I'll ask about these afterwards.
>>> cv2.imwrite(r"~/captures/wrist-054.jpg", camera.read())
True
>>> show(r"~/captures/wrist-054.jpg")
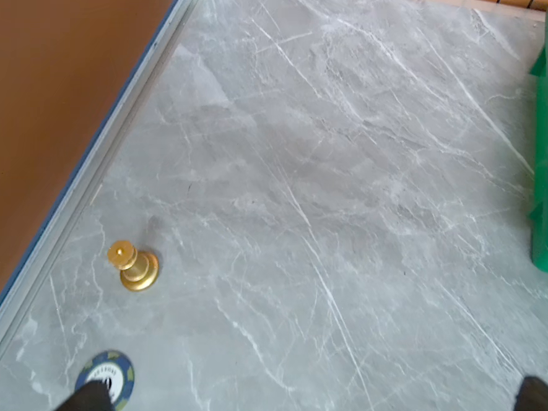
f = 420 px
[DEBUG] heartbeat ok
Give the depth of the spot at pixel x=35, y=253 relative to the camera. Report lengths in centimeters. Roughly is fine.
39
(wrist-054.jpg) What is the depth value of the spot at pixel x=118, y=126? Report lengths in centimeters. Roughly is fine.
42
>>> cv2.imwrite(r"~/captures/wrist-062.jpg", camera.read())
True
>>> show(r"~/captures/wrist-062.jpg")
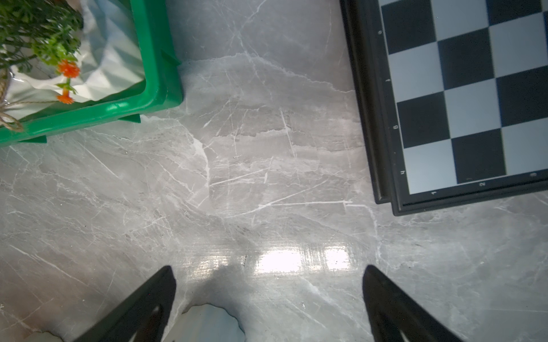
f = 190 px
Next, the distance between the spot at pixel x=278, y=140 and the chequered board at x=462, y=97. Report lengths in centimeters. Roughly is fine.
15
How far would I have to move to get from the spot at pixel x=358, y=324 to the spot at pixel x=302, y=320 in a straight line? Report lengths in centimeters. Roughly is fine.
6
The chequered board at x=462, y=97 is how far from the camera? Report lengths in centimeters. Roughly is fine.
15
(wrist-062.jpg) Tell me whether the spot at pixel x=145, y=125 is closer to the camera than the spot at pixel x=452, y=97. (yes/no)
no
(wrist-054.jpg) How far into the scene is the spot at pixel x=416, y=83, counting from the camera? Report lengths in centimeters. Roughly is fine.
39
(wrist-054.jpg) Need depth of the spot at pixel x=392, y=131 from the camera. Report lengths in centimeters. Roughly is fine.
38
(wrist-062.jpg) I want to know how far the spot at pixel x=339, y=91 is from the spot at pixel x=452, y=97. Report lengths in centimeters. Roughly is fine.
9
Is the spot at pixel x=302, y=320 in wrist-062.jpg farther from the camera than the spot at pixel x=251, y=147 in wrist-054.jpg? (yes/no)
no
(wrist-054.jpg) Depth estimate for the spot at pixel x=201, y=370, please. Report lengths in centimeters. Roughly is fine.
31
